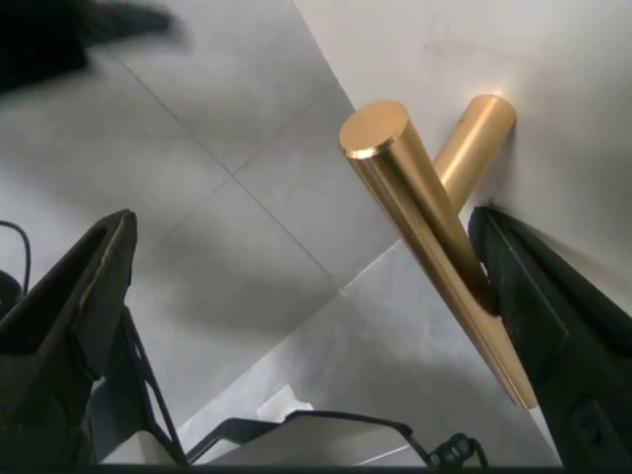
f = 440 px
pixel (321, 169) depth (from camera) - 0.693m.
pixel (433, 364) distance to camera - 0.744m.
distance camera to pixel (328, 163) - 0.693m.
pixel (17, 227) depth - 0.553m.
depth reading for pixel (242, 320) - 0.849m.
pixel (213, 356) distance from lens - 0.880m.
